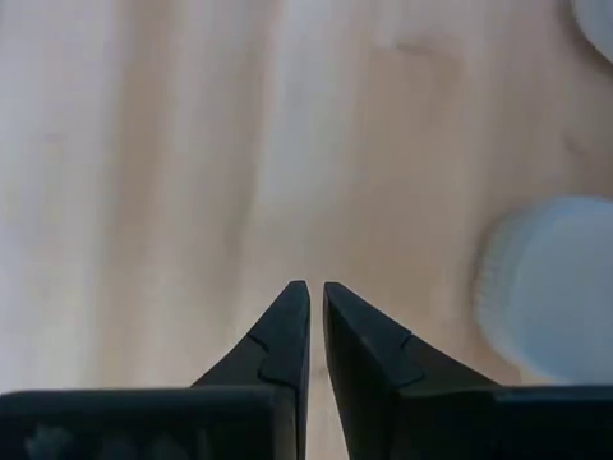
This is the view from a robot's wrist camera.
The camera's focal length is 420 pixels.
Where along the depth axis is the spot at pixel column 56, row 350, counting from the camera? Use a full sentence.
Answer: In this image, the depth of the spot at pixel column 56, row 350 is roughly 19.2 centimeters.
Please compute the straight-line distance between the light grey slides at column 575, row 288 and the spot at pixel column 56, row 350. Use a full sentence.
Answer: A straight line from the light grey slides at column 575, row 288 to the spot at pixel column 56, row 350 would be 23.5 centimeters long.
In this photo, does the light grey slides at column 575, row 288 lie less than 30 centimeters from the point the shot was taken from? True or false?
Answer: True.
